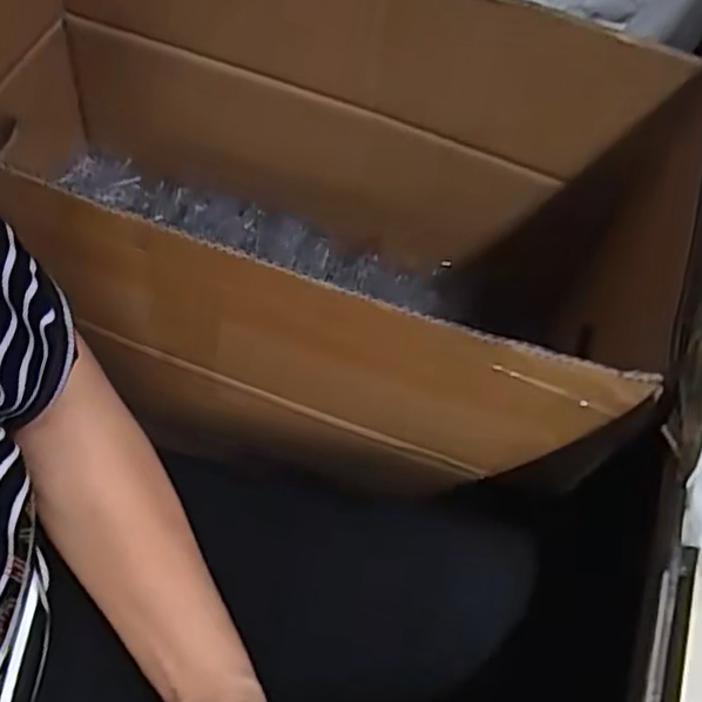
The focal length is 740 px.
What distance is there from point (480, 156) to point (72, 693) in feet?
1.981

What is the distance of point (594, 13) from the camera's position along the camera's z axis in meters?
0.713

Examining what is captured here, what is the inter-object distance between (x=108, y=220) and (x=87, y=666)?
268mm

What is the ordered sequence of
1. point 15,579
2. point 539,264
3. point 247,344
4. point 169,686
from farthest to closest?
point 539,264 → point 247,344 → point 169,686 → point 15,579

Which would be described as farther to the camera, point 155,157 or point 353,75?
point 155,157

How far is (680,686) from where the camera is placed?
0.338m

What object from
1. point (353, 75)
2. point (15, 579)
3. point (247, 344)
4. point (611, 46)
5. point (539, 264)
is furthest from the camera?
point (539, 264)

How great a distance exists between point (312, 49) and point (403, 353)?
37.7 cm

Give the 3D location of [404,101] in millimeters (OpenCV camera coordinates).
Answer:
(49, -240, 734)

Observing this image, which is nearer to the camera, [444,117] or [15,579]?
[15,579]

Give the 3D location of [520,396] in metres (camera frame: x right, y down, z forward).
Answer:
(0.105, 0.029, 0.476)

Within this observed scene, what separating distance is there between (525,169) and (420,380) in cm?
36.3

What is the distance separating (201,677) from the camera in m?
0.393

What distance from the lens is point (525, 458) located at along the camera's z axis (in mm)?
532

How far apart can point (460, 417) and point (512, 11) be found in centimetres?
34.8

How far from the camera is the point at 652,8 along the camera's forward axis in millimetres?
720

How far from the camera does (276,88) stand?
2.517 feet

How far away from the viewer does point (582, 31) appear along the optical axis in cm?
64.1

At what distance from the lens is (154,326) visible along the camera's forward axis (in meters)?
0.537

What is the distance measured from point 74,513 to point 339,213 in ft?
1.784

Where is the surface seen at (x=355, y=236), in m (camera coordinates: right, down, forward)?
(0.002, -0.133, 0.881)

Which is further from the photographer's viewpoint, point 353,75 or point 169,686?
point 353,75

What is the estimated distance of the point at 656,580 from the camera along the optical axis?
14.96 inches
